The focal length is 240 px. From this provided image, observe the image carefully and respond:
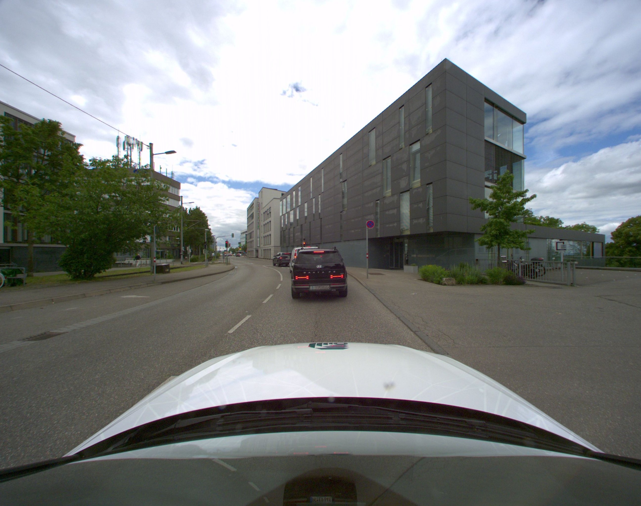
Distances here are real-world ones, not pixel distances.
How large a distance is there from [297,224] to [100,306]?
34.0 meters

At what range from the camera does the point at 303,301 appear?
301 inches

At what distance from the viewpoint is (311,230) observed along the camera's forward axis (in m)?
34.6

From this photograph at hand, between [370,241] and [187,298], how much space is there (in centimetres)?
1658

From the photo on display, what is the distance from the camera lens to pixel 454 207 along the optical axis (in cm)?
1483

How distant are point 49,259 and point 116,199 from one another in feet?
56.9

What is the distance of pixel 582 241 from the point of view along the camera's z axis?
28.4 m

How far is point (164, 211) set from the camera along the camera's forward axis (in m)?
13.8

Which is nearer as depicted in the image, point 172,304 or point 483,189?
point 172,304

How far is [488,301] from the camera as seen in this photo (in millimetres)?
6910

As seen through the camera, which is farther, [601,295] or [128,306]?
[601,295]

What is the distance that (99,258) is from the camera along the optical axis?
1264 centimetres

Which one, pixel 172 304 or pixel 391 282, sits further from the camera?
pixel 391 282

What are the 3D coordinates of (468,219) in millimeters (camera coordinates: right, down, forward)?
(9353, -2087, 15662)

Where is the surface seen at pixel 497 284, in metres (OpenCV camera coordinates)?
(7.80, 1.49, 10.83)

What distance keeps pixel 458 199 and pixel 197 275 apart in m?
18.3

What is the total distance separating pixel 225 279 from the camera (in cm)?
1537

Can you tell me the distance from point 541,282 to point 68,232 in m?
21.9

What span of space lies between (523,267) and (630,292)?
429 centimetres

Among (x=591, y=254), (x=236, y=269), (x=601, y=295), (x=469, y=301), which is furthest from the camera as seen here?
(x=591, y=254)

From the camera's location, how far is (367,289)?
9512 millimetres

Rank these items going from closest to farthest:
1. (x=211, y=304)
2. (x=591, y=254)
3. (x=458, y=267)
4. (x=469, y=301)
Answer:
(x=469, y=301), (x=211, y=304), (x=458, y=267), (x=591, y=254)

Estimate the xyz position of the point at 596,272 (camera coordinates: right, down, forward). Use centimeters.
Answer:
(2015, 150, 1780)
